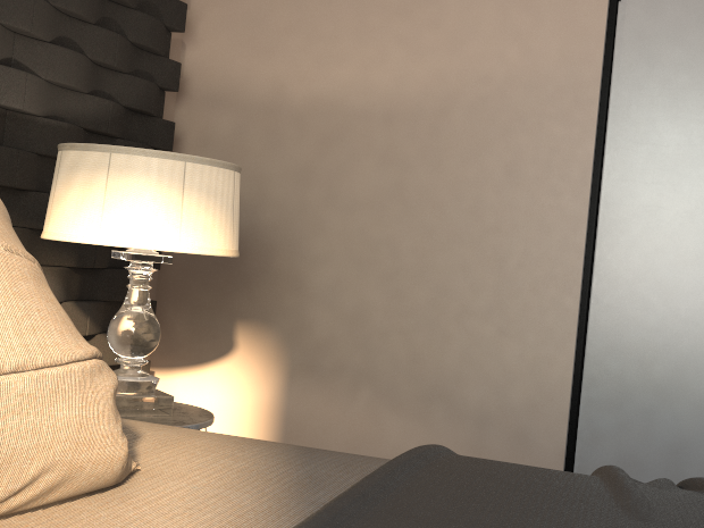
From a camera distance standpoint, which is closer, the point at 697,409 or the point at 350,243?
the point at 697,409

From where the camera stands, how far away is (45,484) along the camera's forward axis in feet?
3.40

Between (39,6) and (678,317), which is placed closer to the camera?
(39,6)

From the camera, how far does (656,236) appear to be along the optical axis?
3.13 meters

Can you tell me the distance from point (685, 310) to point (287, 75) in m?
1.56

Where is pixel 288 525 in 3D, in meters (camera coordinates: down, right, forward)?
(0.28, -0.07, 1.08)

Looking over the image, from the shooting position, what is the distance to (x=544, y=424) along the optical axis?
3.17 m

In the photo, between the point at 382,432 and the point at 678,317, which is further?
the point at 382,432

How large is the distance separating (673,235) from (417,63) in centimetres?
102

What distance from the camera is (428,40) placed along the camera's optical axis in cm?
333

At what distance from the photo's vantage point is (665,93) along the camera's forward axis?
10.3ft

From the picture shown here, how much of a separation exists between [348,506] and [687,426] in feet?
7.59

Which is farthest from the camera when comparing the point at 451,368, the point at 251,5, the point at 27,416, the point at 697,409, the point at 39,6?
the point at 251,5

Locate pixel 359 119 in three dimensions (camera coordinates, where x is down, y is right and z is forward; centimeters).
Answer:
(-49, 3, 340)

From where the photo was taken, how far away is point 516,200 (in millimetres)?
3222

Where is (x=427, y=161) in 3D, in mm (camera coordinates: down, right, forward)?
(-340, 252, 3319)

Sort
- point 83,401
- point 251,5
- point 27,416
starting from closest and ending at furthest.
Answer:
point 27,416
point 83,401
point 251,5

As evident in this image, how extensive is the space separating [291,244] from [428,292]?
0.51 meters

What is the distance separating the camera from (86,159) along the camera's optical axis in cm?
236

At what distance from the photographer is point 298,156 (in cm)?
346

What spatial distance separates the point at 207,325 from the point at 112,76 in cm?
92

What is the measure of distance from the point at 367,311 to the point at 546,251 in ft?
2.09

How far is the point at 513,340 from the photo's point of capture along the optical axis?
3.21 metres
